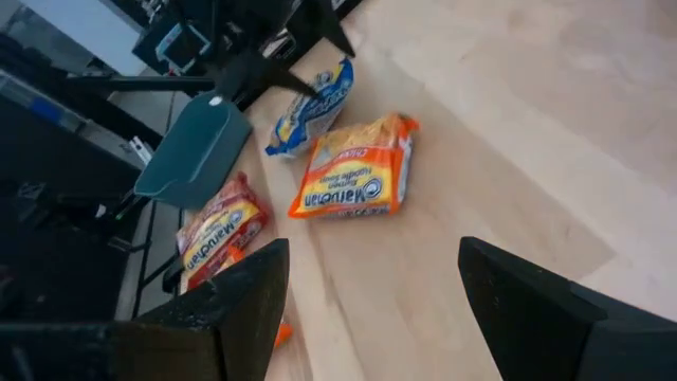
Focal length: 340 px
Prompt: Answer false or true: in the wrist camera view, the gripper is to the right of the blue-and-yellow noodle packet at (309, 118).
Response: true

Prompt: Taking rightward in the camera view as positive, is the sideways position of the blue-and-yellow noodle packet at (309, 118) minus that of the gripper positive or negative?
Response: negative

